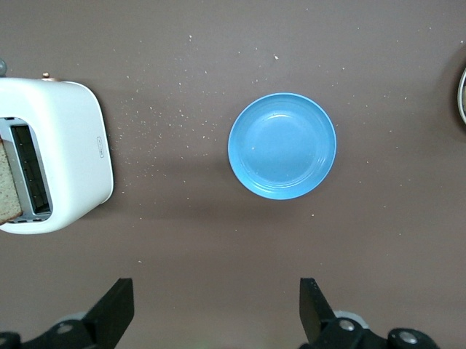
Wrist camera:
Question: Express the toaster's location in a fingertip-centered frame whose axes match the camera (x right, y down, z forward). Units: millimetres.
Answer: -239, -128, 217

Question: If the gripper had to move its fingertip point to the bread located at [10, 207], what x, y, z displacement in millimetres along the camera axes (x right, y down, z forward) would that be?
Answer: -301, -21, 222

